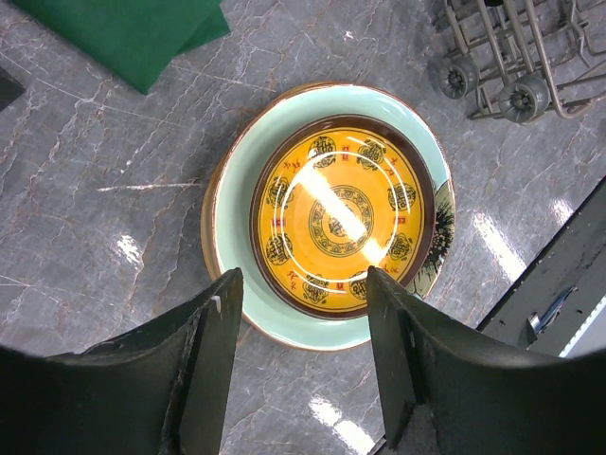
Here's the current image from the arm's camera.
Q1. is the dish rack located at (x=533, y=63) left or right of the pale green plate located at (x=291, y=327) in this picture?
A1. right

Q2. left or right: which way does the dish rack located at (x=533, y=63) go to reach the small yellow plate located at (x=344, y=194)?
A2. left

Q3. In the camera image, is the dish rack located at (x=533, y=63) up or down from the small yellow plate located at (x=344, y=194)?
A3. up

Q4. Relative to the pale green plate located at (x=291, y=327), is the small yellow plate located at (x=344, y=194) up or down in the image?
A4. up

Q5. gripper goes 90 mm forward, fingertips past the small yellow plate located at (x=344, y=194)? (Y/N)
A5. N

